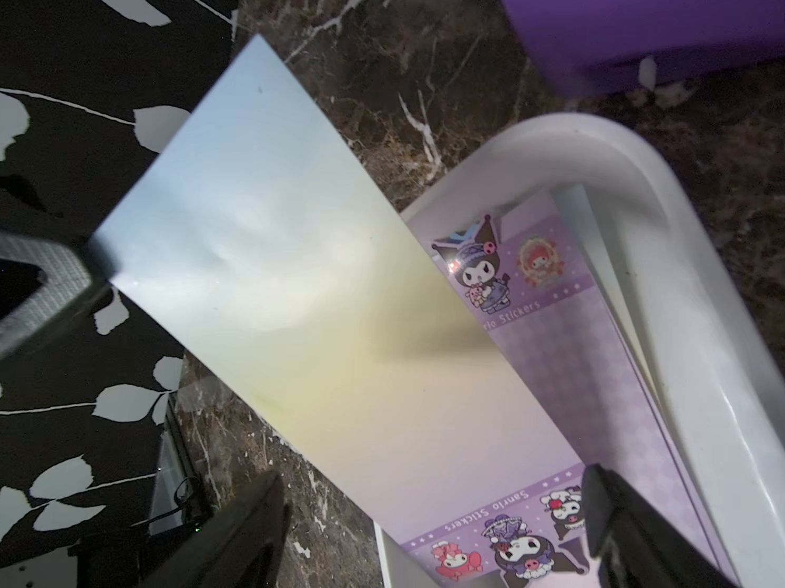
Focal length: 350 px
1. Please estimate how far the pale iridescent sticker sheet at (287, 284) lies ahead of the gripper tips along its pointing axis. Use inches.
1.7 in
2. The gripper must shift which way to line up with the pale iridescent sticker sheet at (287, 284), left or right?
left
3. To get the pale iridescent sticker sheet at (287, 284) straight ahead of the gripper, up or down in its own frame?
up
